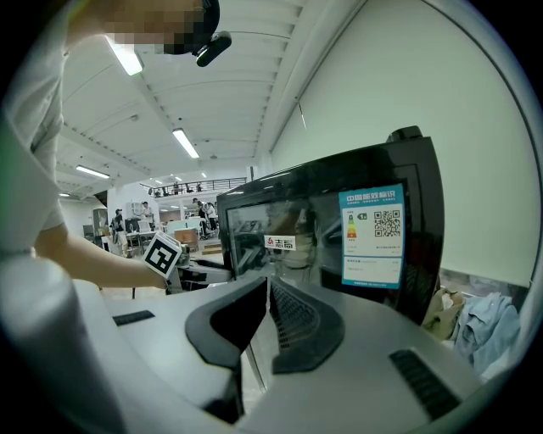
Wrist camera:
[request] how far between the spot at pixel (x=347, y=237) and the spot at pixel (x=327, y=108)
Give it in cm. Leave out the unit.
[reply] 146.8
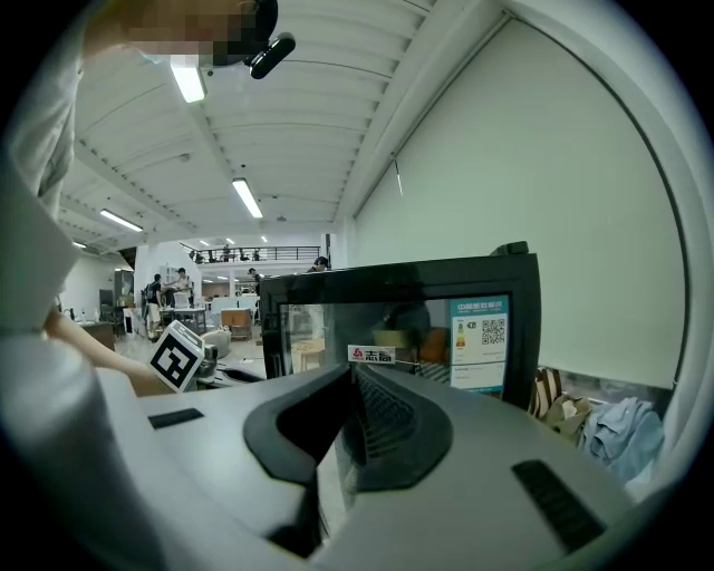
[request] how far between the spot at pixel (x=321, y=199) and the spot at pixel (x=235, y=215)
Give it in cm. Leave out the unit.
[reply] 196.5
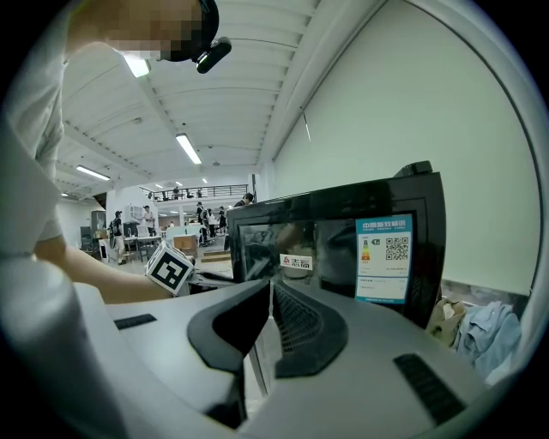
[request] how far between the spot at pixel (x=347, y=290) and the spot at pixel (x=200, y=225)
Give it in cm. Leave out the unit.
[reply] 464.9
